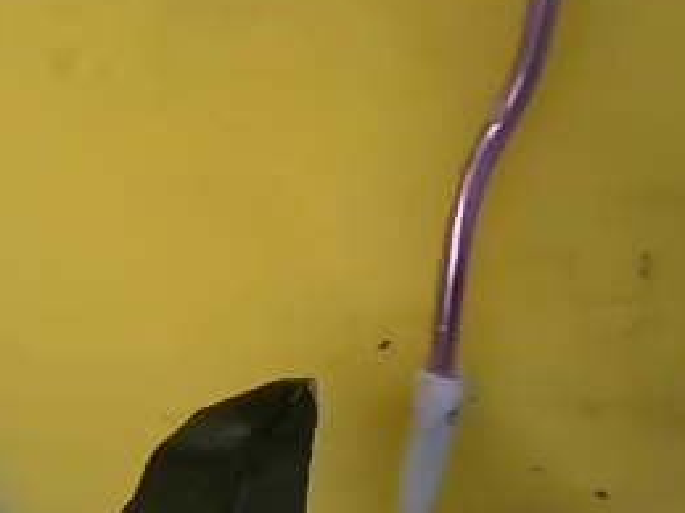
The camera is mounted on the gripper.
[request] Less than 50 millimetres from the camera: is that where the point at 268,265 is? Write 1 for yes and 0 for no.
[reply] 0
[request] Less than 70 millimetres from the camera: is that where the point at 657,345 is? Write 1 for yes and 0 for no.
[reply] 0
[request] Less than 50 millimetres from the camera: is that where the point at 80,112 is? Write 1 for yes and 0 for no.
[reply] 0
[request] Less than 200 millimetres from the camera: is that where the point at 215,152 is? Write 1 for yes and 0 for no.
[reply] 1
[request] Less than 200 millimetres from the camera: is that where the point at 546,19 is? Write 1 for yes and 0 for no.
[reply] 1
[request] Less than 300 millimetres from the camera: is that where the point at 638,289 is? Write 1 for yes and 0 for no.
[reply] 1
